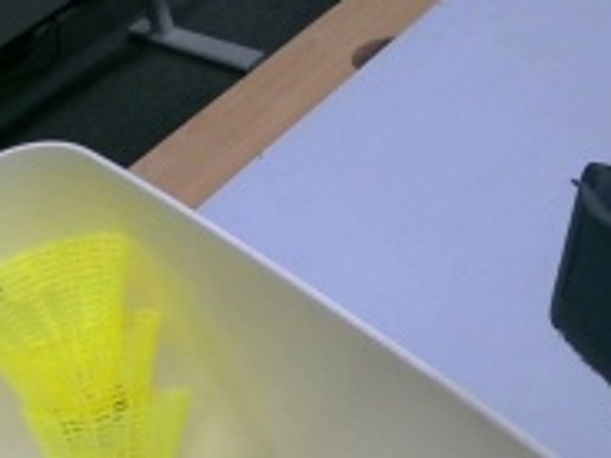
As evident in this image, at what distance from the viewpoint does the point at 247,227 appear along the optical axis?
16.21 inches

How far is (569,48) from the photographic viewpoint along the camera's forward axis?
48.3cm

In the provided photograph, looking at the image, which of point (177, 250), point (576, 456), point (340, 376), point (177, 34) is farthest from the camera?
point (177, 34)

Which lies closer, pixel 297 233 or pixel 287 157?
pixel 297 233

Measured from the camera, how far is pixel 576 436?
0.297 meters

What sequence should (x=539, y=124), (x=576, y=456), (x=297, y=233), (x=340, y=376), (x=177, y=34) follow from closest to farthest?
1. (x=340, y=376)
2. (x=576, y=456)
3. (x=297, y=233)
4. (x=539, y=124)
5. (x=177, y=34)

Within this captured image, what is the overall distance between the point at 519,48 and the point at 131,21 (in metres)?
1.796

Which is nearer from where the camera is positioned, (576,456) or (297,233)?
(576,456)

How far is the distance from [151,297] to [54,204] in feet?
0.164

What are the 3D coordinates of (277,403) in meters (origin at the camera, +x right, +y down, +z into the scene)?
(-0.010, 0.058, 0.243)

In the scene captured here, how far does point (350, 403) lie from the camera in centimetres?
19.5

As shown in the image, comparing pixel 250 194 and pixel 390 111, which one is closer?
pixel 250 194

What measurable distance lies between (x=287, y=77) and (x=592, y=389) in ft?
1.063

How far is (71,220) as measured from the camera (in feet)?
0.851

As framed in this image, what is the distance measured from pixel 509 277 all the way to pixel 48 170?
22.0 centimetres

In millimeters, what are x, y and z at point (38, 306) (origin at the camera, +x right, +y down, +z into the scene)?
(-96, 28, 246)

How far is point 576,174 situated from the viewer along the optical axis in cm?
40.0

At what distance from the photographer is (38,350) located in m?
0.235

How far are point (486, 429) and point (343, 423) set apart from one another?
0.209ft

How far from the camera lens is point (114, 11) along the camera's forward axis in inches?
85.05

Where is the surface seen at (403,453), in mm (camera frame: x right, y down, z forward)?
(24, 56, 188)

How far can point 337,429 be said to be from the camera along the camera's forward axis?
0.215m

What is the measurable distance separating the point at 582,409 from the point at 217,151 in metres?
0.284
